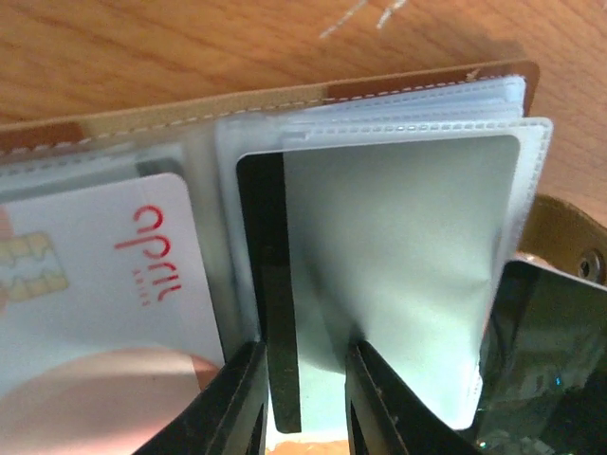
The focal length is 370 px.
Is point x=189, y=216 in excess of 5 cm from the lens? Yes.
